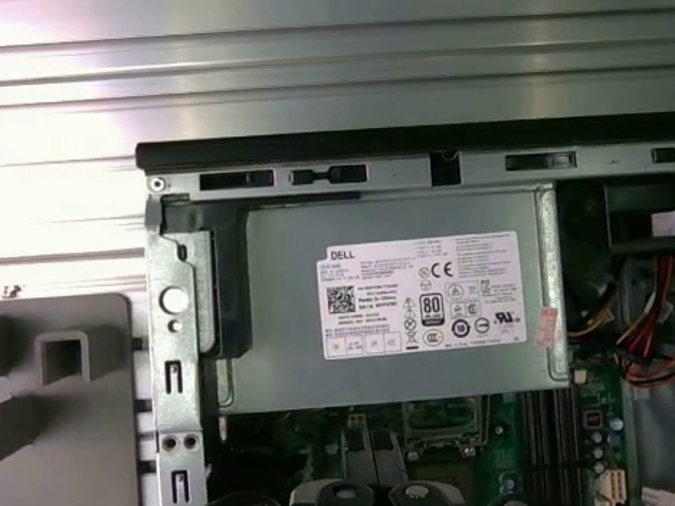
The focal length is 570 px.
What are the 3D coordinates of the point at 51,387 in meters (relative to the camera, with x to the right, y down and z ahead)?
(-0.183, 0.086, 0.363)

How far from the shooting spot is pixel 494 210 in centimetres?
21.7

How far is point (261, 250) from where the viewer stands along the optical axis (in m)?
0.21

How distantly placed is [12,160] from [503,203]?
32.1cm

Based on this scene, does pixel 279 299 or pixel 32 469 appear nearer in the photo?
pixel 279 299

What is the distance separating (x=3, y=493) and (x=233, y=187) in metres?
0.29

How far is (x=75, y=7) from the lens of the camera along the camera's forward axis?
37.4 centimetres

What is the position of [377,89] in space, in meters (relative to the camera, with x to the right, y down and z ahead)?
(0.027, -0.110, 0.378)

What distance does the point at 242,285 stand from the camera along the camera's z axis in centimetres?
21.1

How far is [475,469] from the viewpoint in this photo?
0.36 meters

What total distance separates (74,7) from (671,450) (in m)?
0.49

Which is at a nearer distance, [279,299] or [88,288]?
[279,299]

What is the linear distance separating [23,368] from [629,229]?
355mm

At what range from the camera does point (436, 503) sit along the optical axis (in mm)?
111

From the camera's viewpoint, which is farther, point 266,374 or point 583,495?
point 583,495

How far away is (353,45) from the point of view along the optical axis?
0.38m

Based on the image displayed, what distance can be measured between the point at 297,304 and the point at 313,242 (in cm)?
2.4

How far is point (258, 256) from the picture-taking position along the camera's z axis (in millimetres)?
214

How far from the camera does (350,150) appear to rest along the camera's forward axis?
20.5cm

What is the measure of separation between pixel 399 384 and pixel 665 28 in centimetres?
33.3

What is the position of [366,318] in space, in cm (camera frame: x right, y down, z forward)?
(1.1, 2.5, 21.6)
